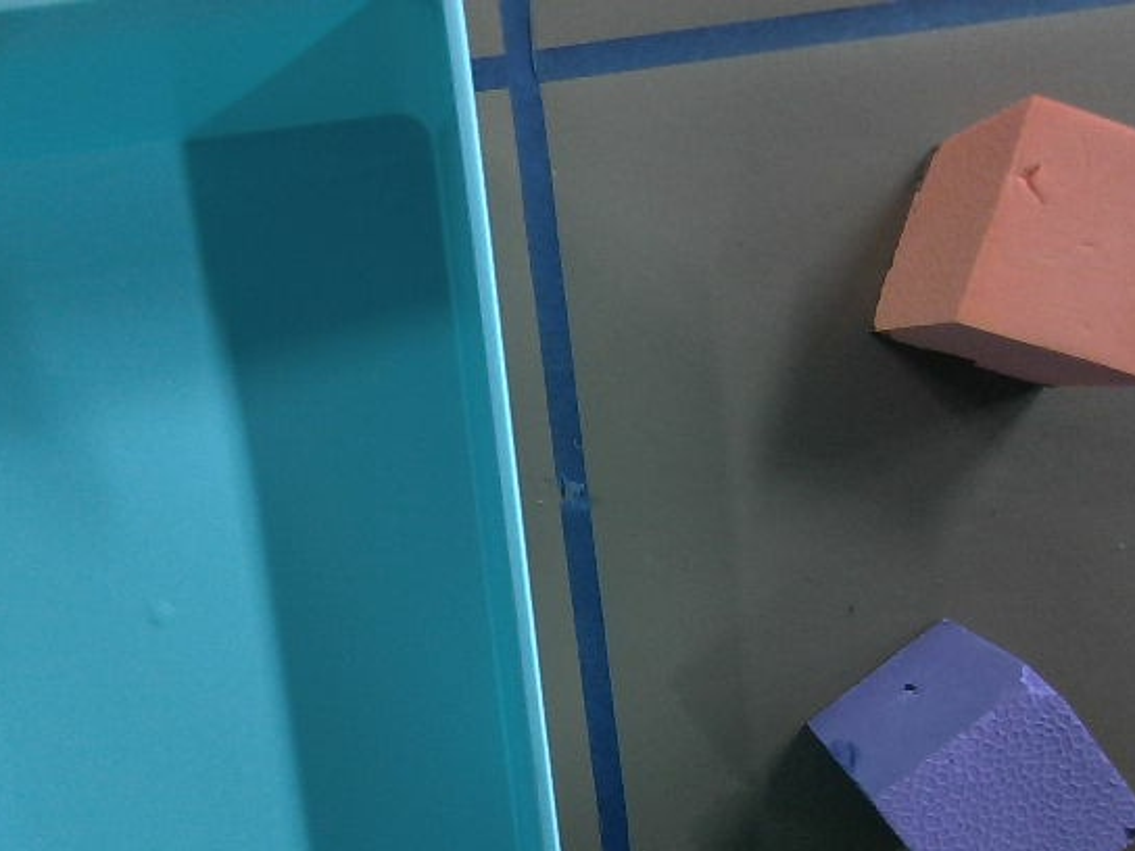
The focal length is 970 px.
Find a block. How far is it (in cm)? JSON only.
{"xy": [964, 749], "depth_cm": 27.9}
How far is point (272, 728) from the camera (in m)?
0.333
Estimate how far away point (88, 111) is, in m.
0.270
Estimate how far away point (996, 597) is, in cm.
32.9
